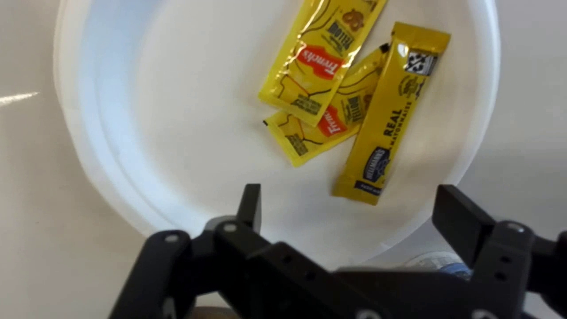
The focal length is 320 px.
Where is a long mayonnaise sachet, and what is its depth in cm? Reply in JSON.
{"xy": [392, 119], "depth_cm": 18.7}
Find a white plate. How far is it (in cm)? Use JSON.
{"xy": [191, 110], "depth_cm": 18.8}
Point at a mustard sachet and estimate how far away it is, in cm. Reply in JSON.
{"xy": [325, 57], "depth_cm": 17.3}
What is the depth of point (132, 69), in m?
0.18
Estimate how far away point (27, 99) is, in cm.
18.1
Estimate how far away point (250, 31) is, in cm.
17.1
